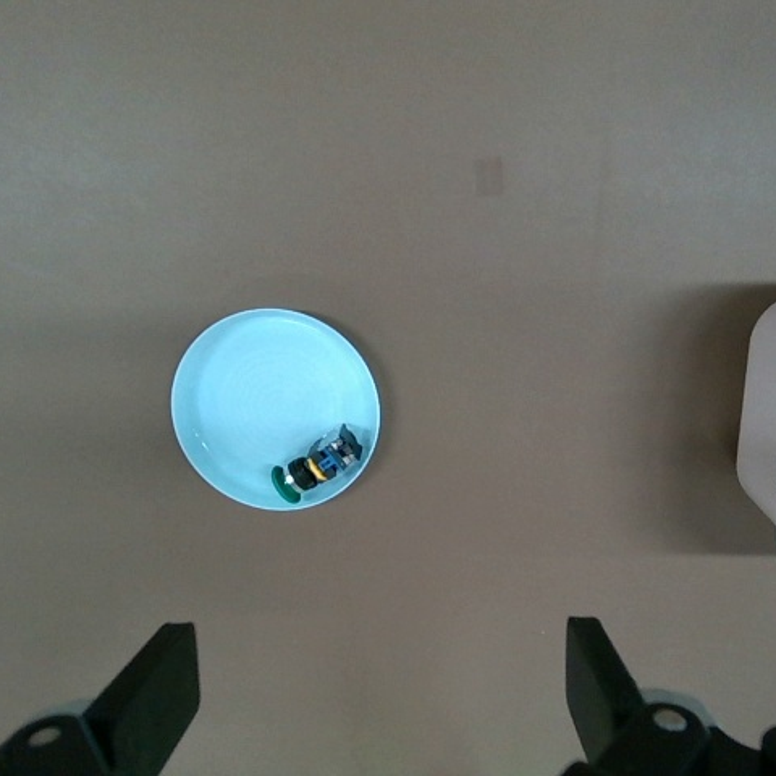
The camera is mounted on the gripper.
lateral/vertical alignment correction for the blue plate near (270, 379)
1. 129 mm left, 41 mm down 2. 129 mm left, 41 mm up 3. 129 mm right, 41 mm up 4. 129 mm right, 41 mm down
2
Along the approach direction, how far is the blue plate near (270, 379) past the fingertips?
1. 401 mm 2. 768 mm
1
